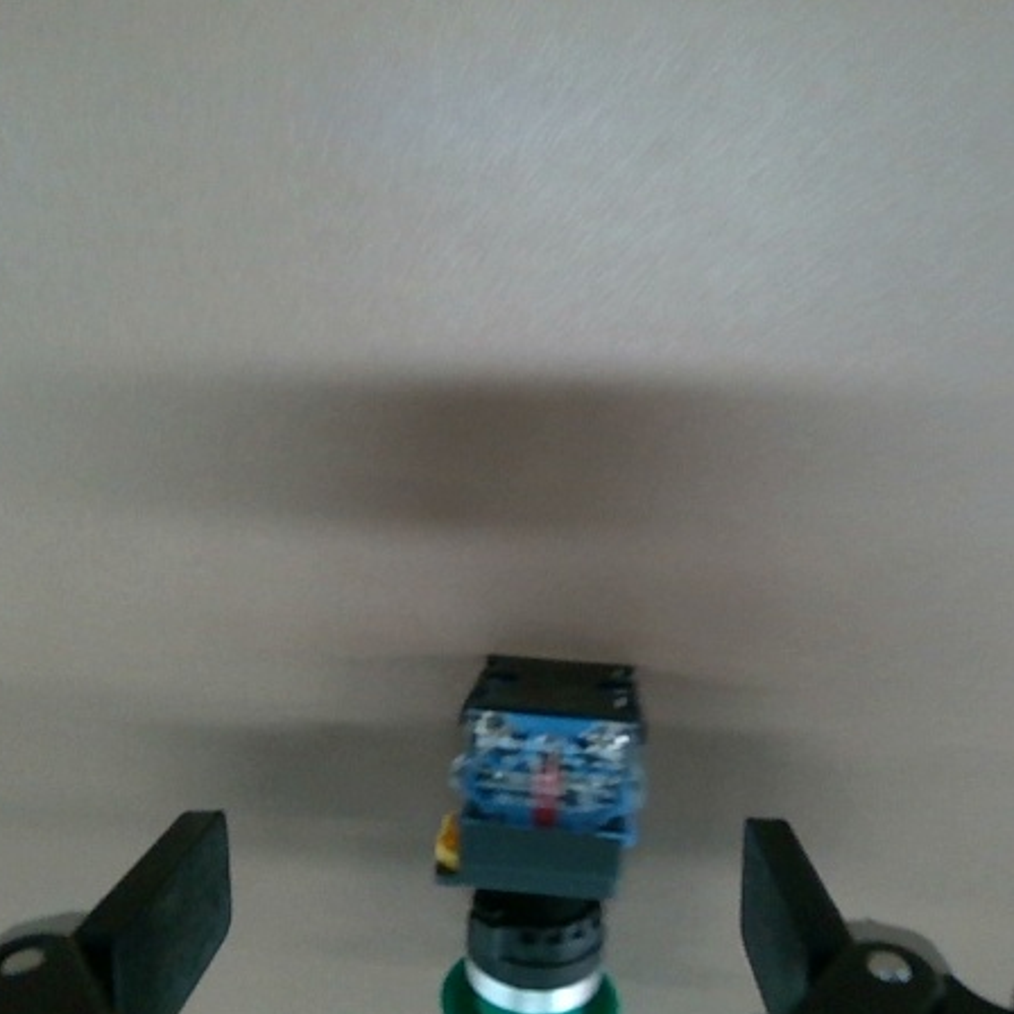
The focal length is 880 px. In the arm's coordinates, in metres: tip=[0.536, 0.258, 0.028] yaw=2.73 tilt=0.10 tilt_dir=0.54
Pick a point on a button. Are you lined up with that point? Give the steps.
Button: pixel (546, 820)
Where the gripper would land: (493, 840)
Offset right in the picture ≈ 0.010 m
Offset up in the picture ≈ 0.003 m
Picture right, in the arm's axes = (cos(yaw), sin(yaw)) = (cos(2.73), sin(2.73)) = (-0.916, 0.400)
Picture up, in the arm's axes = (-sin(yaw), cos(yaw)) = (-0.400, -0.916)
Move = offset right × picture right + offset up × picture up = 0.010 × (-0.916, 0.400) + 0.003 × (-0.400, -0.916) = (-0.010, 0.001) m
New position = tip + move = (0.536, 0.258) + (-0.010, 0.001) = (0.526, 0.259) m
Distance to move = √((-0.010)² + 0.001²) = 0.010 m
Lined up (within 0.02 m)? 0.010 < 0.02, so yes
